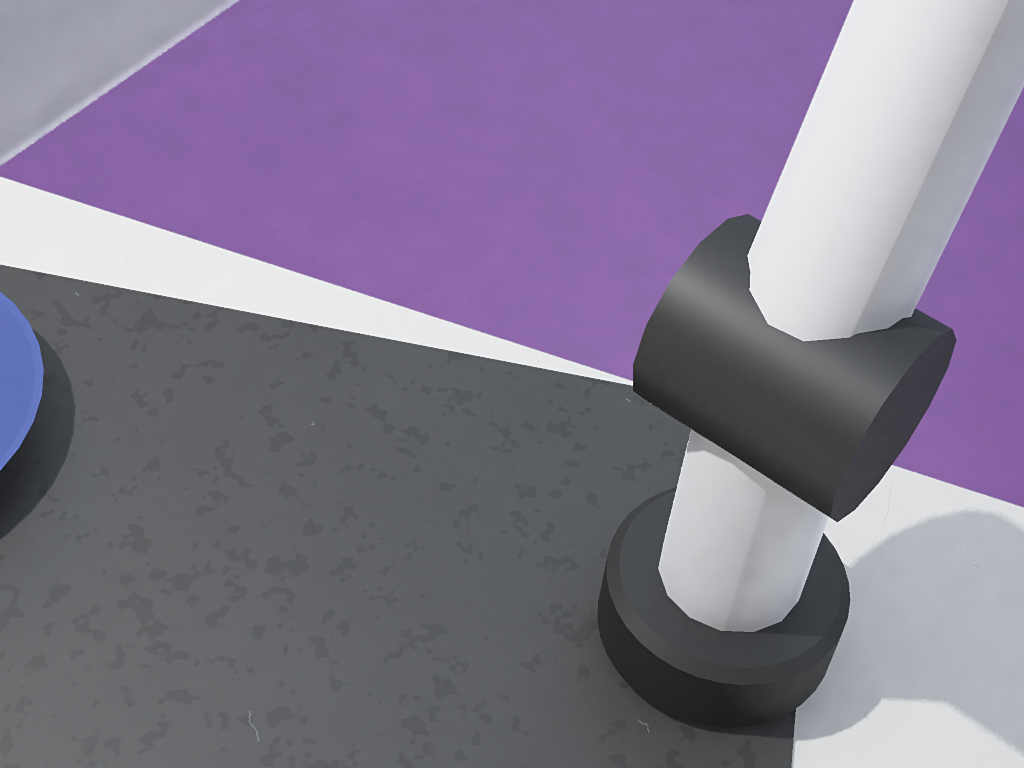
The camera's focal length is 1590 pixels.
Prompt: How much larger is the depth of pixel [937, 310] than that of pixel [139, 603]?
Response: Pixel [937, 310] sits 126.4 cm further back.

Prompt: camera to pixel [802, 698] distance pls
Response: About 54.2 cm from the camera.

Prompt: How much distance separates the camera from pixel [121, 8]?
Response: 14.0 cm, roughly.

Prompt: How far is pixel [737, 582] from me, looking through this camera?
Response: The depth is 50.6 cm.

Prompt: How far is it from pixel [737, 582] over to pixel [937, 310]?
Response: I get 138.7 cm.

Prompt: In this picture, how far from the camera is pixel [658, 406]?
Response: Looks like 47.1 cm.

